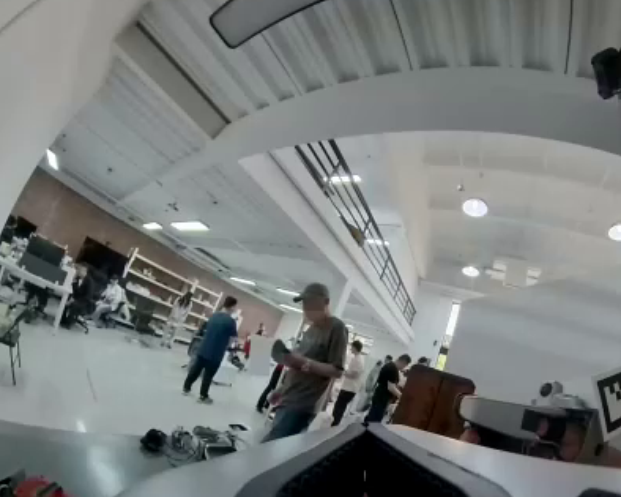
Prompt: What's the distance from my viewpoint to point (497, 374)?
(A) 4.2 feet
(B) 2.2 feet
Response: (A) 4.2 feet

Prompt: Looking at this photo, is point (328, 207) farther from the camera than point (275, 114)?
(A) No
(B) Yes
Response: (B) Yes

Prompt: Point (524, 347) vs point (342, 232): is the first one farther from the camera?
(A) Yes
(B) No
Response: (B) No

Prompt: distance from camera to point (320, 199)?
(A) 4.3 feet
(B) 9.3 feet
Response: (B) 9.3 feet

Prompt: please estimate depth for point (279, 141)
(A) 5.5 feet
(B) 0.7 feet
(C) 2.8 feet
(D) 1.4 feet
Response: (A) 5.5 feet

